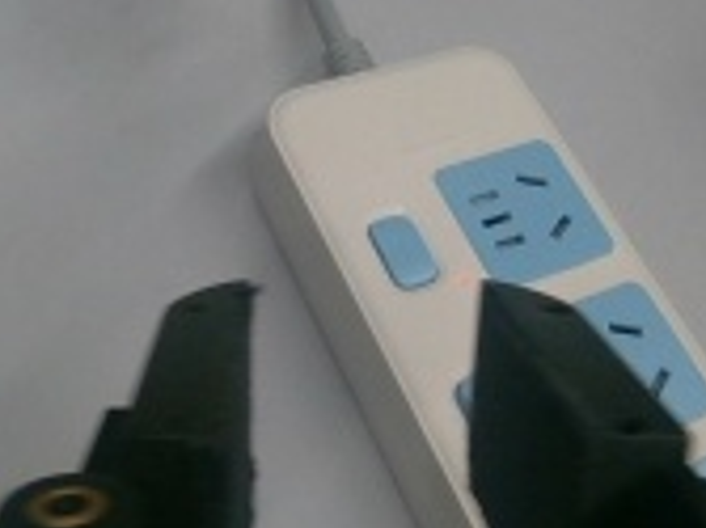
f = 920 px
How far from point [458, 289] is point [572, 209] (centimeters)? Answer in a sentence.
A straight line from point [572, 209] to point [458, 289] would be 3.8 cm long.
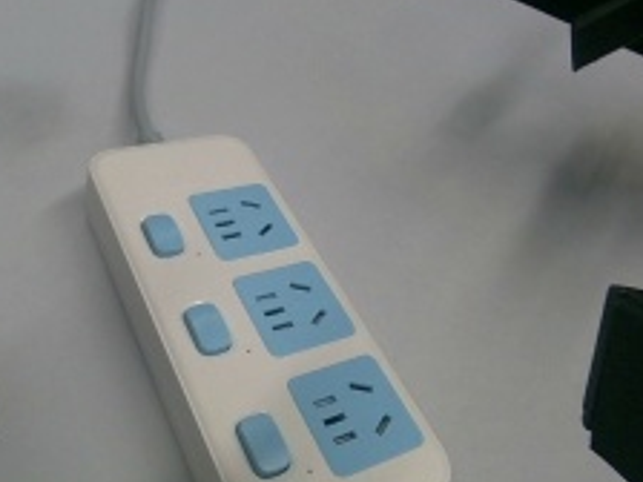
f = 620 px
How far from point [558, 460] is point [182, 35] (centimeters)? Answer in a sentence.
A straight line from point [182, 35] to point [558, 460] would be 29.0 cm long.
